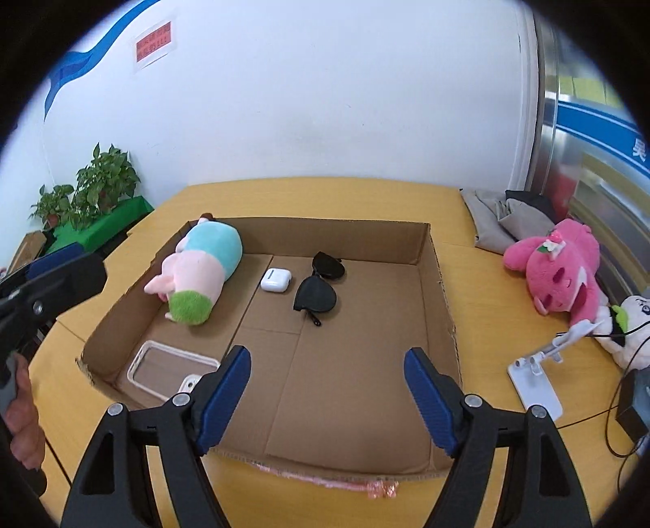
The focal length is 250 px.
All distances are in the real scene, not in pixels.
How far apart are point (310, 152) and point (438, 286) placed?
2.319ft

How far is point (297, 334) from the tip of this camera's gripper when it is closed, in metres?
0.205

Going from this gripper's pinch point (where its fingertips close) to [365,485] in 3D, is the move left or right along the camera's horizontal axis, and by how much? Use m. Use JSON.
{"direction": "right", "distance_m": 0.037}

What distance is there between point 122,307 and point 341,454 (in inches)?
14.29

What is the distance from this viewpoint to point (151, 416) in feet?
0.203

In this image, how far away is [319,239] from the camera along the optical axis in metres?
0.425

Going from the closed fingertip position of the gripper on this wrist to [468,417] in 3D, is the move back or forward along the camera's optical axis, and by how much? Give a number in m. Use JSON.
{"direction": "back", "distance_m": 0.065}

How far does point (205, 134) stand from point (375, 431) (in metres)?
1.057

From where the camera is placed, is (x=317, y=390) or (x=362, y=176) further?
(x=362, y=176)

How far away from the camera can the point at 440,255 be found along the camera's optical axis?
460 mm

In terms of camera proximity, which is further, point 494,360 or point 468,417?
point 494,360

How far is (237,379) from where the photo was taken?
97 millimetres

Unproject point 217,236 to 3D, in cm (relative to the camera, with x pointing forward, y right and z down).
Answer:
(36.3, -17.1, -7.0)

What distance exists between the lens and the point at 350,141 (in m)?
0.742

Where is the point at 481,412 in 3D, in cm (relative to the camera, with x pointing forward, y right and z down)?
(6.3, 5.2, 4.4)

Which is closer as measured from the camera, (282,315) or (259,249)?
(282,315)

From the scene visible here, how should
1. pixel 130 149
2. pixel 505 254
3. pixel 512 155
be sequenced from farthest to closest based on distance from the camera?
pixel 130 149, pixel 512 155, pixel 505 254

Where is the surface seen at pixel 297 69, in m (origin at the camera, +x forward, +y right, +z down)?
(0.587, -0.091, -0.685)

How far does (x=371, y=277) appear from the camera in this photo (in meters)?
0.406

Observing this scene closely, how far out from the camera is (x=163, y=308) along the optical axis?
36.9 centimetres

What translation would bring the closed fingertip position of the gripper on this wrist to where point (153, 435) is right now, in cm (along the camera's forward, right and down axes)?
(-7.3, -5.9, 1.5)

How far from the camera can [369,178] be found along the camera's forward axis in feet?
2.679

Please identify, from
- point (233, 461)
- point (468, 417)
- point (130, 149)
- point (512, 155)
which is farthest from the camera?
point (130, 149)

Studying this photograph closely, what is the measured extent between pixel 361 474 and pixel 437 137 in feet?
2.905

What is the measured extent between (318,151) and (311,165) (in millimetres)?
62

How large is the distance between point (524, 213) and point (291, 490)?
727 millimetres

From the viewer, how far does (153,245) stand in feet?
1.812
